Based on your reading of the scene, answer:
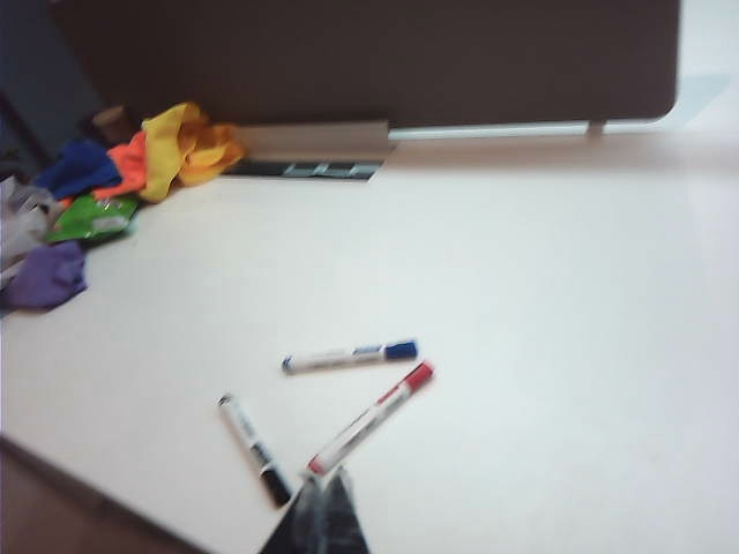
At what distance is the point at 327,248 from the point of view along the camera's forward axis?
0.72 meters

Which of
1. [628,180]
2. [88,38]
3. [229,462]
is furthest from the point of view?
[88,38]

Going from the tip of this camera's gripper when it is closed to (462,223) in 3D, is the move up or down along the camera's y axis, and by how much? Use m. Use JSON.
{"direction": "up", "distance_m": 0.105}

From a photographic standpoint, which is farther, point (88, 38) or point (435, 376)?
point (88, 38)

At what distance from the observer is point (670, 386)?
42.5 centimetres

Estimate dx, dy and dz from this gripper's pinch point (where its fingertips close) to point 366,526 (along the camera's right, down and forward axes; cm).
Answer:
(0.2, 15.6, 30.9)

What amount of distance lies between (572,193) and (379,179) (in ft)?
0.98

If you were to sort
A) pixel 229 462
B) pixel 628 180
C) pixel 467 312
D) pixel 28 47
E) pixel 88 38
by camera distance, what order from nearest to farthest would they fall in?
pixel 229 462 → pixel 467 312 → pixel 628 180 → pixel 88 38 → pixel 28 47

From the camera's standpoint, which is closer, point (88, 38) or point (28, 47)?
point (88, 38)

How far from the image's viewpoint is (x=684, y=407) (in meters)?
0.41

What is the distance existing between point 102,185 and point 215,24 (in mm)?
349

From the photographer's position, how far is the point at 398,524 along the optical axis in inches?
15.72

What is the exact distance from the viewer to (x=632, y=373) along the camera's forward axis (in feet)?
1.46

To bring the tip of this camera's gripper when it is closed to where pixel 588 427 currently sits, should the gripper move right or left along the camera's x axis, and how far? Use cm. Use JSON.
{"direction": "right", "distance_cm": 17.6}

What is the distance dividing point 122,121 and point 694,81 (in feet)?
3.77

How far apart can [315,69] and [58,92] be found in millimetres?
2122

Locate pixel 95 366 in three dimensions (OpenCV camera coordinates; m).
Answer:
(-0.351, 0.114, 0.659)

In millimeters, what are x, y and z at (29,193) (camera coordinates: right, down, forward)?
(-574, -136, 873)

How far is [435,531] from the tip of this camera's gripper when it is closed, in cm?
33.3

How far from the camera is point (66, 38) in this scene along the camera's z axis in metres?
1.08

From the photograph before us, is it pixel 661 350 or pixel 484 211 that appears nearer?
pixel 661 350

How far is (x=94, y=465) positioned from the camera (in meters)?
0.53

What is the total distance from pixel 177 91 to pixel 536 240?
2.649ft

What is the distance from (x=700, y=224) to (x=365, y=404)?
40.1cm

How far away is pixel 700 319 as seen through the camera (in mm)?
468

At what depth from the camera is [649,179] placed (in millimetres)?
647

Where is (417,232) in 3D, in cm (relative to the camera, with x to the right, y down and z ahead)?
(5.5, -5.7, 69.5)
